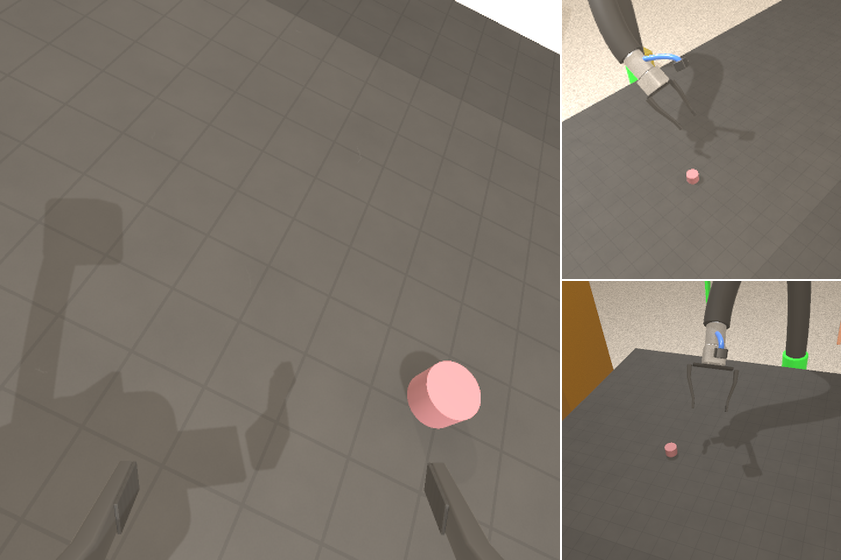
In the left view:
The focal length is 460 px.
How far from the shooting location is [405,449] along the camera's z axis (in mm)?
245

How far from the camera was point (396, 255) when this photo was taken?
306 mm

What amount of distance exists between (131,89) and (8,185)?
0.110 metres

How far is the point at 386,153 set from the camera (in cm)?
35.1

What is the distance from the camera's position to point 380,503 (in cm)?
22.9

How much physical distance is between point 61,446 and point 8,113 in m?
0.208

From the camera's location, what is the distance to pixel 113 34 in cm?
34.2

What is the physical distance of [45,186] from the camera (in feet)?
0.886

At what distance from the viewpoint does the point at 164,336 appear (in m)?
0.244

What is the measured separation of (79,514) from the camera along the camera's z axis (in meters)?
0.199

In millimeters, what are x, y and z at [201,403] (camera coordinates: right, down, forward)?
(-39, 62, 232)

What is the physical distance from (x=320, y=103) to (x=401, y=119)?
7.1 cm

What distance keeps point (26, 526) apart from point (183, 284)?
0.431ft

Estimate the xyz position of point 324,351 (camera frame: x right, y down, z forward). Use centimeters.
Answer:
(2.6, 4.1, 26.1)

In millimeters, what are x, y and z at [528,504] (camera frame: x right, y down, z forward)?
(135, 122, 246)

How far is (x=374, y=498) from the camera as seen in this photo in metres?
0.230
